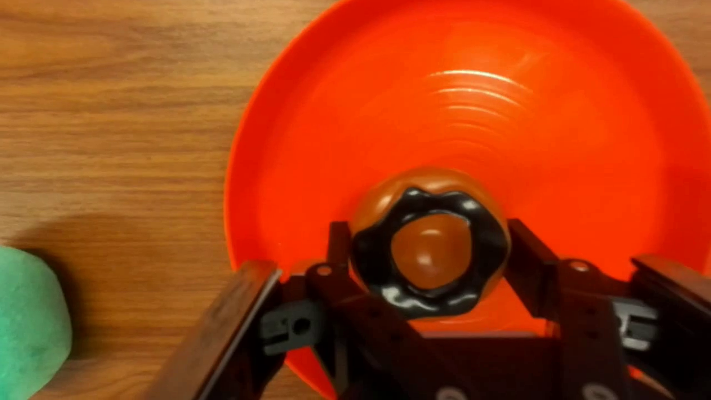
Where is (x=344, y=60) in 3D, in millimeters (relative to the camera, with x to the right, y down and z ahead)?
(-5, -58, 168)

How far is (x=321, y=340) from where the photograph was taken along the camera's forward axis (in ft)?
0.382

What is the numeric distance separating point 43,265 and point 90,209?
0.030 meters

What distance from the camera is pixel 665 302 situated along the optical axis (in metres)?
0.103

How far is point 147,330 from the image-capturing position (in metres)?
0.199

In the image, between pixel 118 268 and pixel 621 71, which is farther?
pixel 118 268

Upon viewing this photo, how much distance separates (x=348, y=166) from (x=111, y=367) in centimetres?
15.6

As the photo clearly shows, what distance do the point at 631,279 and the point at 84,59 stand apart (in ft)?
0.733

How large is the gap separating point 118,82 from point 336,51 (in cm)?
9.9

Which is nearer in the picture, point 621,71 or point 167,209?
point 621,71

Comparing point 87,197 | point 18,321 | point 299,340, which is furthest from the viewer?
point 87,197

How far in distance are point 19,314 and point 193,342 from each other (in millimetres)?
125

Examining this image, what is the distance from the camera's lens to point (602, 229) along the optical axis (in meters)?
0.175

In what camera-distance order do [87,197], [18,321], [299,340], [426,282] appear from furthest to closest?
[87,197], [18,321], [426,282], [299,340]

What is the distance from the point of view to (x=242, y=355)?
3.48 inches

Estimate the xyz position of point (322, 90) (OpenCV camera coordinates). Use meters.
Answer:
(-0.015, -0.047, 0.171)

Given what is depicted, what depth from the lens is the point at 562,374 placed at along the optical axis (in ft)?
0.245

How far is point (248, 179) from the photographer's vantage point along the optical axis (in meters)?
0.171

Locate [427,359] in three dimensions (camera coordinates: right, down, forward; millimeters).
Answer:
(13, 30, 78)

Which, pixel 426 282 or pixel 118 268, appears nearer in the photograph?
pixel 426 282

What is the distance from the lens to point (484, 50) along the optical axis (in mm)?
166

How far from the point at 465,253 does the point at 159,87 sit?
14.7 cm

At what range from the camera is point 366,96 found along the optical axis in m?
0.172
